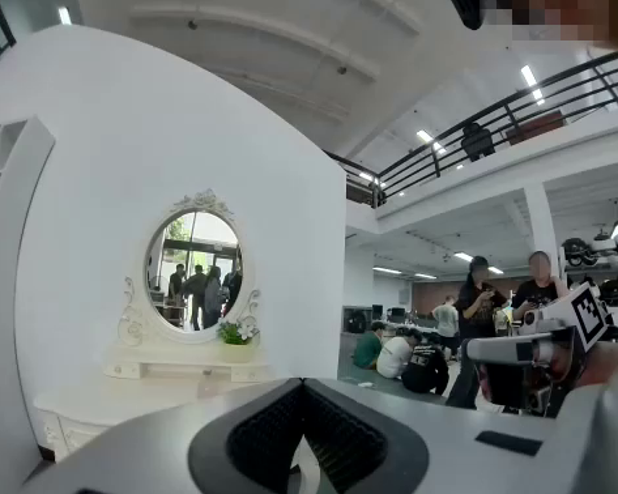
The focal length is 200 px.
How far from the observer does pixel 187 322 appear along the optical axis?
0.780m

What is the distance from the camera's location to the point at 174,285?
0.797 m

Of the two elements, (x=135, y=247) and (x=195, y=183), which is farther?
(x=195, y=183)

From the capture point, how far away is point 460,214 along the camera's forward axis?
2.614m

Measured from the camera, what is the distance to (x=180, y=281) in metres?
0.816

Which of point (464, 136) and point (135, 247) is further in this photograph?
point (464, 136)

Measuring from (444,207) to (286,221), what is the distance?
2590 mm

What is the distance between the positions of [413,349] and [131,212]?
10.644 ft

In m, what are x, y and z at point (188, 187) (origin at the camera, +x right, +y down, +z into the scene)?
(-0.582, -0.307, 0.884)

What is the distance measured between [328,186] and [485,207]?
2502 mm

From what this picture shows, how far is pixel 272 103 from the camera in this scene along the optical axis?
4.722 metres

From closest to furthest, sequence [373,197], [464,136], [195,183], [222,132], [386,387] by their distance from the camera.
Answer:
[195,183] < [222,132] < [386,387] < [464,136] < [373,197]

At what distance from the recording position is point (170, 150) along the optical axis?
88.7 centimetres

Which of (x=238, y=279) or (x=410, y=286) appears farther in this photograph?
(x=410, y=286)

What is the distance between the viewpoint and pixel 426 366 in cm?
200.5

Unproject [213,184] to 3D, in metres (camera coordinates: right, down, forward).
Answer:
(-0.475, -0.324, 0.942)

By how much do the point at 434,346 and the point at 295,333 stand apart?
2.268 metres

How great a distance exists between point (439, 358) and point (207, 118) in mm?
3374

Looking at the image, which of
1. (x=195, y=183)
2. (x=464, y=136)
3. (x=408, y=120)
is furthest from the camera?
(x=408, y=120)

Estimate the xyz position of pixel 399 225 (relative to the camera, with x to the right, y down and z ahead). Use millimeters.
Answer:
(1584, -411, 3350)

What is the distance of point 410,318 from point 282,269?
5999 millimetres

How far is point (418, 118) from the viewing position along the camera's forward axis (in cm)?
480.0

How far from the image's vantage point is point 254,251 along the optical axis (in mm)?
960
